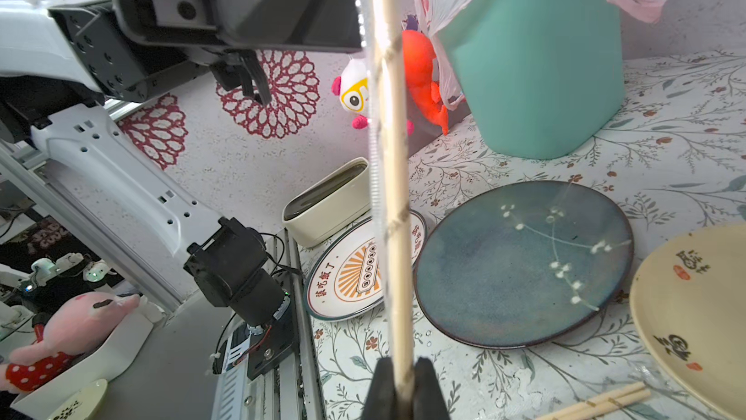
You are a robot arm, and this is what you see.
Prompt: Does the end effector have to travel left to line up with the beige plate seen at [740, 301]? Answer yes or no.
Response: No.

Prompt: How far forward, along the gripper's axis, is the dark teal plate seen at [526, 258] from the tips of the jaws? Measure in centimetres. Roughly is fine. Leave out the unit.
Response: 20

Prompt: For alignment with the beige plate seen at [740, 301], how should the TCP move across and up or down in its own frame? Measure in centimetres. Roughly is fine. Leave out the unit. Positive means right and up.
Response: [23, -6]

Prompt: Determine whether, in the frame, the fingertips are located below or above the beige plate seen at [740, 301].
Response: Below.

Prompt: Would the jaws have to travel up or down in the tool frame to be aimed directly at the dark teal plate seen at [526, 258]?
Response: down

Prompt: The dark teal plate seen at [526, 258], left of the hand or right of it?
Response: right

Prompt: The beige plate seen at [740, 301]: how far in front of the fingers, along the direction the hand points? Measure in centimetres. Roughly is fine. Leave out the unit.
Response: 10

